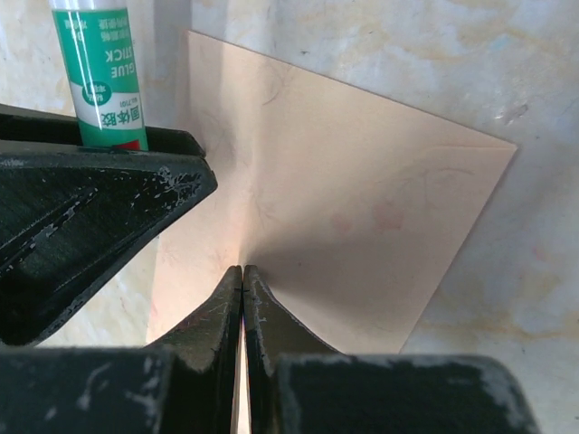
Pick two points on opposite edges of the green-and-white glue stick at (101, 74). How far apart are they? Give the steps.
Physical size ≈ 1.8 cm
Edge pixels: (68, 79), (135, 69)
Size in the image = √((135 − 68)² + (79 − 69)²) = 68 px
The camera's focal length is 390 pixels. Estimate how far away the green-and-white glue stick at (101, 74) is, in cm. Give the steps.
Depth = focal length × physical size ÷ size in the image = 390 × 1.8 ÷ 68 = 10.3 cm
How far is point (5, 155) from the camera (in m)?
0.098
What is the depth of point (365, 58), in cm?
10.2
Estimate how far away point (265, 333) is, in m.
0.085
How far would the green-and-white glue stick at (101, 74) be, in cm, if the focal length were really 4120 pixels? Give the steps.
Depth = focal length × physical size ÷ size in the image = 4120 × 1.8 ÷ 68 = 109.1 cm
